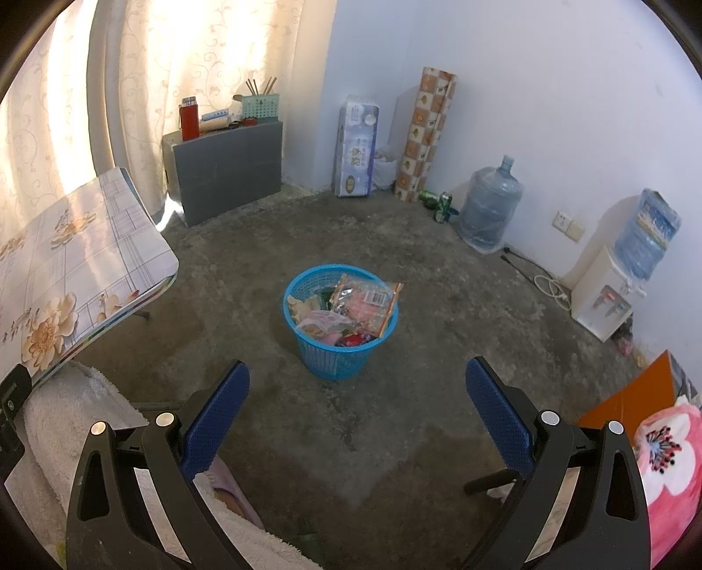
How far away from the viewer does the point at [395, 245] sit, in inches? about 43.6 inches
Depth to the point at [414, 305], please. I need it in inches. about 34.7 inches
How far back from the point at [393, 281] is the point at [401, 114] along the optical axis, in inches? about 15.2 inches
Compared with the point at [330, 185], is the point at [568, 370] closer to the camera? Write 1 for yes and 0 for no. 1
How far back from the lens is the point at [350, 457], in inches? about 20.2 inches
